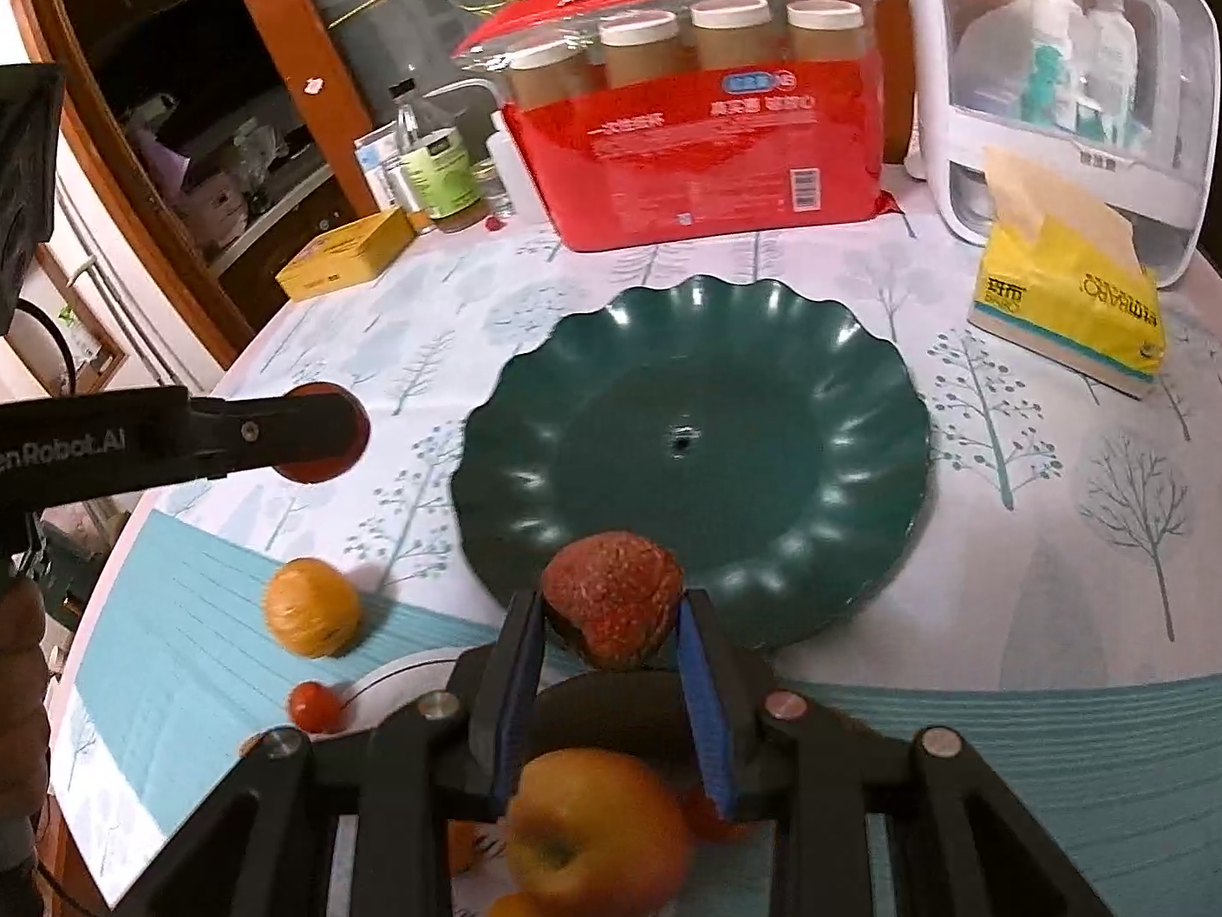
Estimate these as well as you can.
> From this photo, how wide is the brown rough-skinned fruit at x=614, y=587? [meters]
0.031 meters.
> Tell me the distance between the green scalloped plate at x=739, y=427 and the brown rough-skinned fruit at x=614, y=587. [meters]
0.176 meters.
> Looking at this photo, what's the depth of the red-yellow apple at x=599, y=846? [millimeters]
122 millimeters.
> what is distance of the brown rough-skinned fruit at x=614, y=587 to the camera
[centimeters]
11.1 centimeters.
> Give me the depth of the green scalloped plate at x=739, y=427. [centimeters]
26.7 centimeters.
